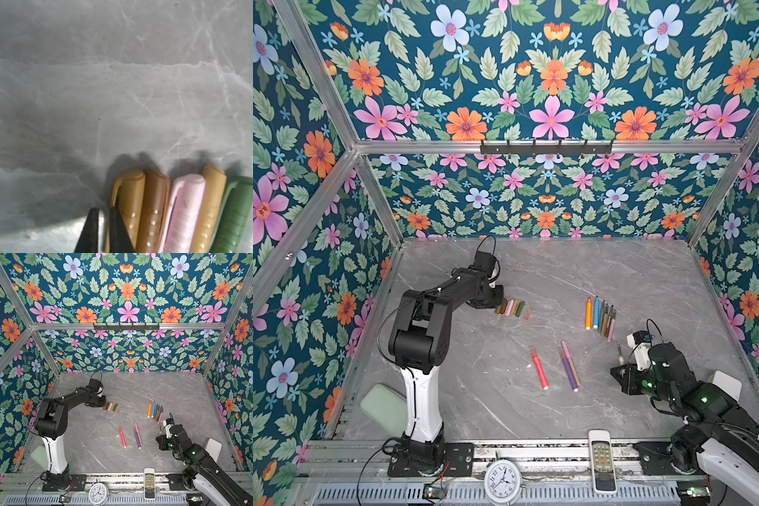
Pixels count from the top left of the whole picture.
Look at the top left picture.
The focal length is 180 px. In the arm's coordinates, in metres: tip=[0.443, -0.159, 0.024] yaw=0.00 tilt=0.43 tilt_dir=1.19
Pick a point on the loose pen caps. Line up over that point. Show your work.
Loose pen caps: pixel (184, 220)
Spot straight below the gripper: (101, 210)
Error right in the image ≈ 0.047 m
Error up in the image ≈ -0.005 m
Image right, in the arm's axes = (cos(yaw), sin(yaw)) = (cos(0.00), sin(0.00)) = (1.000, 0.000)
Image up, in the arm's axes = (-sin(yaw), cos(yaw)) = (0.000, 1.000)
Move = error right * image right + error up * image up = 0.047 * (1.000, 0.000) + (-0.005) * (0.000, 1.000) = (0.047, -0.005) m
New position = tip + move = (0.443, -0.159) + (0.047, -0.005) = (0.490, -0.164) m
Distance to move = sqrt(0.047^2 + (-0.005)^2) = 0.047 m
Lined up before the move (within 0.02 m)? 0.047 >= 0.02, so no
